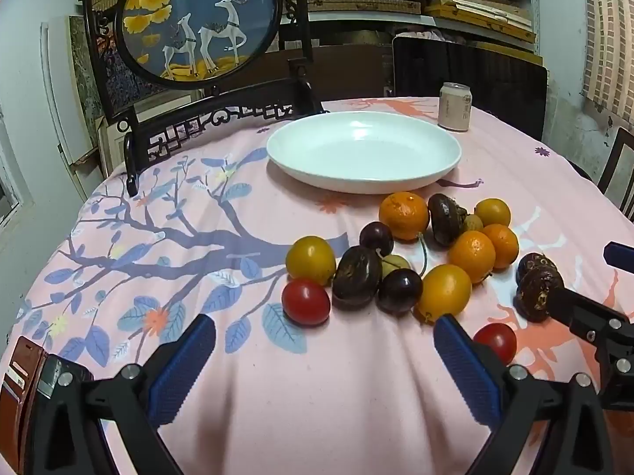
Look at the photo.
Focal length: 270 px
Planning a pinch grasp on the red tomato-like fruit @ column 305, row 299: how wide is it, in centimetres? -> Probably around 3.1 cm.
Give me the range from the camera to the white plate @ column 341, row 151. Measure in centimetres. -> Its depth is about 36.3 cm.
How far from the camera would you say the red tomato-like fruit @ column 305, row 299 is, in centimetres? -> Close to 16.4 cm.
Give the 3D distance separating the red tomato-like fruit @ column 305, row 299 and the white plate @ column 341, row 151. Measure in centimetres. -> I'd say 25.8 cm.
